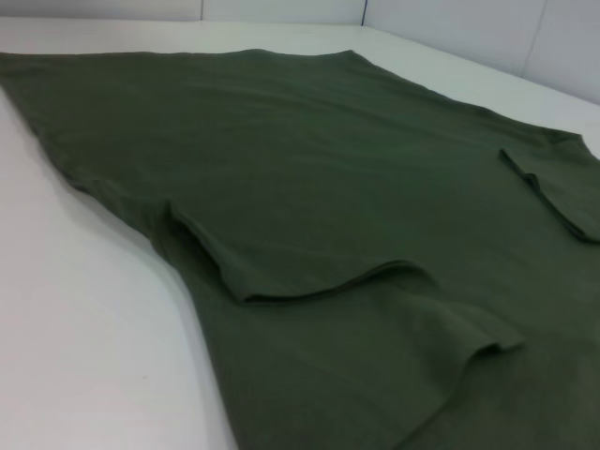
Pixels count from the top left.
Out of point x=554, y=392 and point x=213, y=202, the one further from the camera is point x=213, y=202.
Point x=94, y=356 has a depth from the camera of 0.243 m.
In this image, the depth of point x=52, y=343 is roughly 0.246 m.
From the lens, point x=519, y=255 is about 0.385 m away.
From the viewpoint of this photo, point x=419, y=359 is 0.271 m away.
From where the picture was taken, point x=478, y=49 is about 1.027 m away.
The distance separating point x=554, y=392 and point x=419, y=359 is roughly 0.063 m.
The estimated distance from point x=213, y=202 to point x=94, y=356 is 0.169 m.
